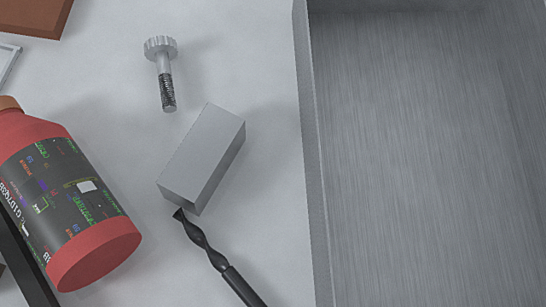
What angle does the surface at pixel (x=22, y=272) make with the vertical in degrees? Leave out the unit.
90
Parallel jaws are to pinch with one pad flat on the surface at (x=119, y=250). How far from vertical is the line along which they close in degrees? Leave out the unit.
90
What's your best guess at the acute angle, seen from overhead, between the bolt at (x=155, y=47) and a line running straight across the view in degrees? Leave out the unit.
78
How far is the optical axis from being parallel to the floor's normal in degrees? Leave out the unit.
22
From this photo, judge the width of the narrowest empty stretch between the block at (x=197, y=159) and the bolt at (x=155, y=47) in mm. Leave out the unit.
28
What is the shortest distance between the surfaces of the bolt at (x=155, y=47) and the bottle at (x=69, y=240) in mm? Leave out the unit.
72
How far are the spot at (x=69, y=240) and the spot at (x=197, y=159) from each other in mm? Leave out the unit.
106
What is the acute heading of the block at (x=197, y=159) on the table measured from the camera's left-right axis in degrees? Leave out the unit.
62
